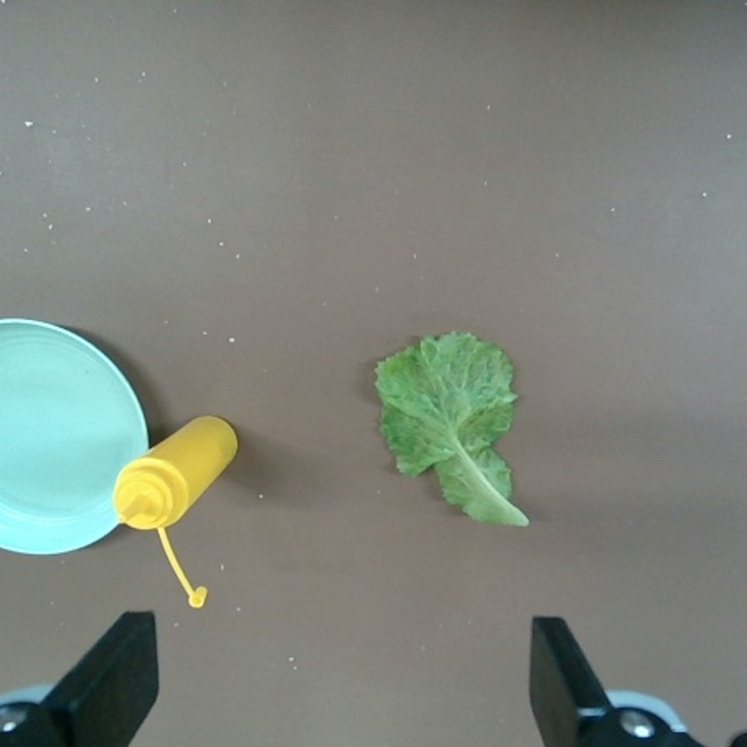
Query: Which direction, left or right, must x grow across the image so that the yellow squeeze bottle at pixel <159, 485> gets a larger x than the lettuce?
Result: Left.
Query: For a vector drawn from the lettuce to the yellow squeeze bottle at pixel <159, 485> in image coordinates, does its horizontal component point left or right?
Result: Left.
